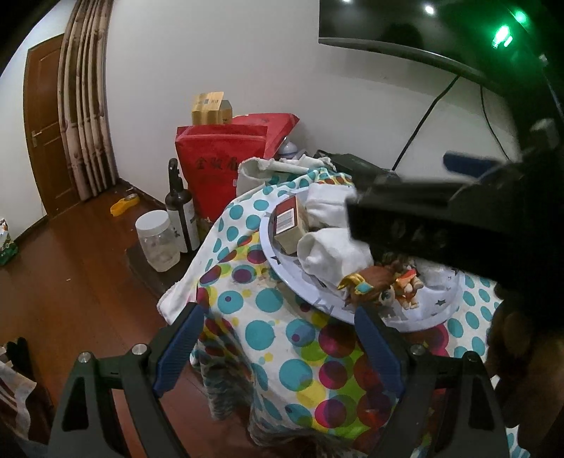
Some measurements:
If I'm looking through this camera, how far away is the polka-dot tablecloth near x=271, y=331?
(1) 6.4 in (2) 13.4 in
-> 1
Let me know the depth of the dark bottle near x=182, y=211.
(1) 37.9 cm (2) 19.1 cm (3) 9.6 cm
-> 1
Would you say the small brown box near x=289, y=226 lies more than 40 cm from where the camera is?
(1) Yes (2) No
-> 2
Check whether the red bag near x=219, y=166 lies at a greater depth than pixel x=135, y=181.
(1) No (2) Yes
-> 1
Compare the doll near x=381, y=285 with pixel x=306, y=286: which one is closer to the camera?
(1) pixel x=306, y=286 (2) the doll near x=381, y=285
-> 2
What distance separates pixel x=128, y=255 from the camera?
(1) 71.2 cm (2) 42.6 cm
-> 2
